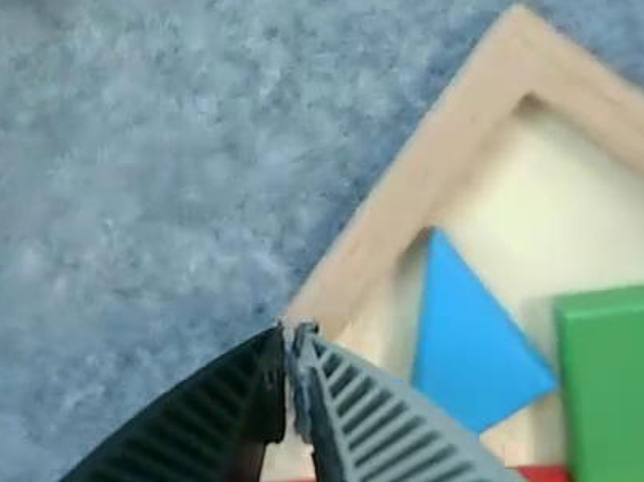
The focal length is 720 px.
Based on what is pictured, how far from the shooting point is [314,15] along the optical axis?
123 millimetres

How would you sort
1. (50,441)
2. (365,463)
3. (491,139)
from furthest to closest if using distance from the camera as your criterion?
(50,441) → (491,139) → (365,463)

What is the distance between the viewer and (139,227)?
0.449 ft

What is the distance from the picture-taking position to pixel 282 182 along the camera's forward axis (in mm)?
131

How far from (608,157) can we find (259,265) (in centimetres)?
6.4

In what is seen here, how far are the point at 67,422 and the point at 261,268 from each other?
54 millimetres

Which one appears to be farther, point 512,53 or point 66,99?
point 66,99

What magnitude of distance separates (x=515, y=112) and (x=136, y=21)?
0.067m

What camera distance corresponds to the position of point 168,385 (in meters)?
0.145

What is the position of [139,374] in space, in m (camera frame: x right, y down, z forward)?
(-0.036, 0.027, 0.145)

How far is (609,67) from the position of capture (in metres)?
0.118

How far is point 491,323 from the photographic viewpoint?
0.408ft

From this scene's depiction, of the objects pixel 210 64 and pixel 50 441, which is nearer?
pixel 210 64

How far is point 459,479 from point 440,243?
4.6 centimetres

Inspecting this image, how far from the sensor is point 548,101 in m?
0.113

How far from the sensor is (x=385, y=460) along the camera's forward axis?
9.2cm

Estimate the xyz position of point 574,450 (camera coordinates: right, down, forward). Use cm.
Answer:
(4.5, 3.7, 12.8)

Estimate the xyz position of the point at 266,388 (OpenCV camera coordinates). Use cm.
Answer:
(-0.9, 2.4, 11.6)

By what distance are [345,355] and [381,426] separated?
0.018m

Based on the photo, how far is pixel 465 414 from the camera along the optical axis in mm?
129

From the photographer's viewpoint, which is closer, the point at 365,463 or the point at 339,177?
the point at 365,463

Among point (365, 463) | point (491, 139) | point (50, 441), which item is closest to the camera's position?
point (365, 463)

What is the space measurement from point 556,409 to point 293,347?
0.050 meters
